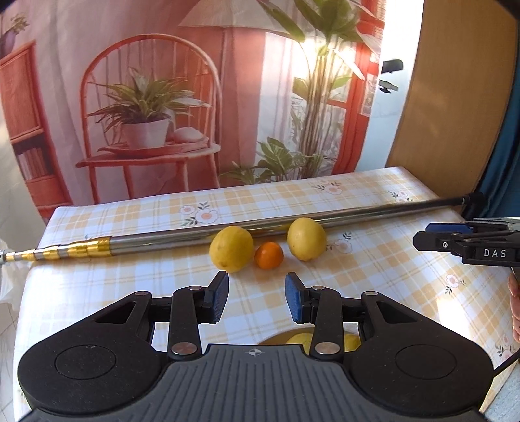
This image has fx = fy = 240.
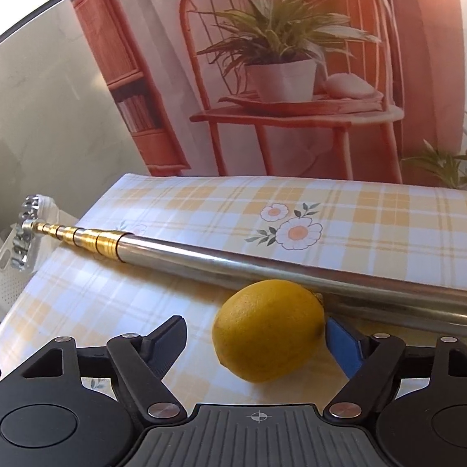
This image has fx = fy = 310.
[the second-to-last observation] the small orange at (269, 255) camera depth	31.2 cm
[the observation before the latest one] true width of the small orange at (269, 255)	4.0 cm
